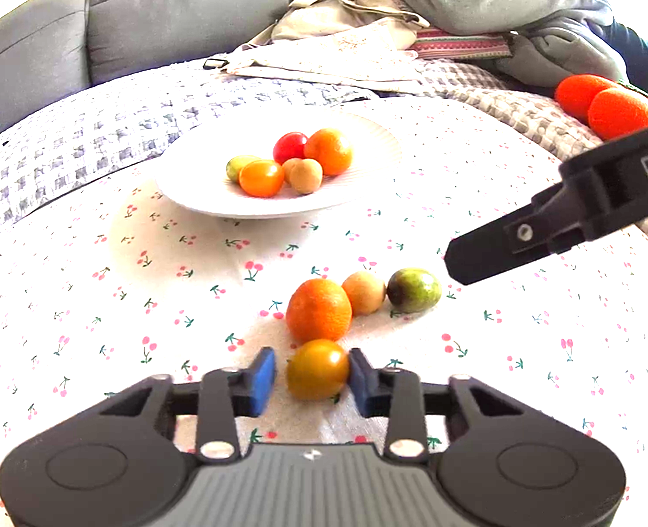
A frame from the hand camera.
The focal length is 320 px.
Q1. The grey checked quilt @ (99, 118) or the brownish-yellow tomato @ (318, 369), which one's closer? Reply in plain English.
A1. The brownish-yellow tomato sits closer.

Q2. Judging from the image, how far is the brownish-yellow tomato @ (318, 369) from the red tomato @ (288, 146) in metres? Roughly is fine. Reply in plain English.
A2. I'd say 0.21 m.

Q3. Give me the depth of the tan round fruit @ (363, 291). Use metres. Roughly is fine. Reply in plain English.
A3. Somewhere near 0.18 m.

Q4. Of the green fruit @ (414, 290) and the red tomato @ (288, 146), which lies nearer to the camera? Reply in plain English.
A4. The closer one is the green fruit.

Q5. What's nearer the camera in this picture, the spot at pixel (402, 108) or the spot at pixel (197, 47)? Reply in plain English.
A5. The spot at pixel (402, 108) is closest.

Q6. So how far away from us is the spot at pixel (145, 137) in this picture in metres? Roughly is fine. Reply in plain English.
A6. Around 0.32 m.

